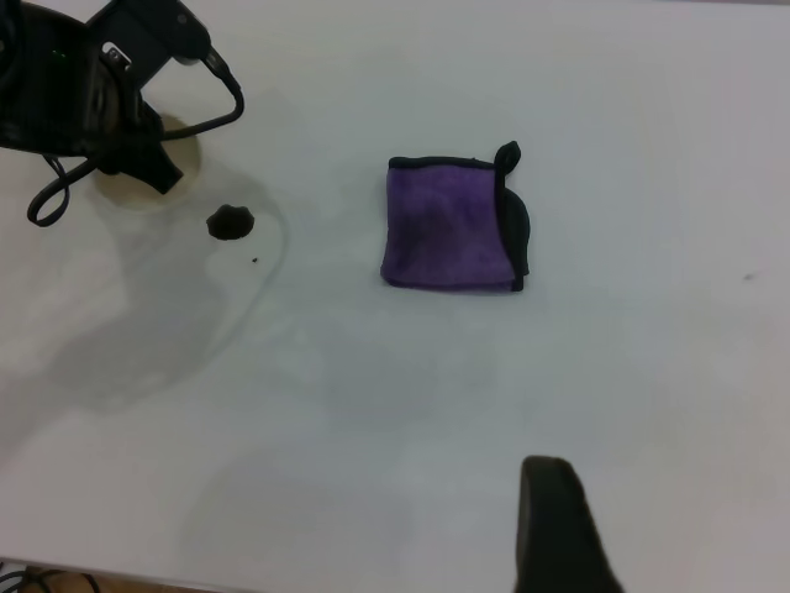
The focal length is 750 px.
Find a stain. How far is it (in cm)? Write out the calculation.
Position in the image: (231, 222)
Edge pixels: (206, 222), (253, 222)
Size in pixels = 253 - 206 = 47 px
Real size ~ 3.8 cm
Depth = focal length * real size / size in pixels = 750 * 3.8 / 47 = 60.6 cm
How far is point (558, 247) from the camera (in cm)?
57.1
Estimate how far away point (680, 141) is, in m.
0.612
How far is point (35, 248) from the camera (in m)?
0.613
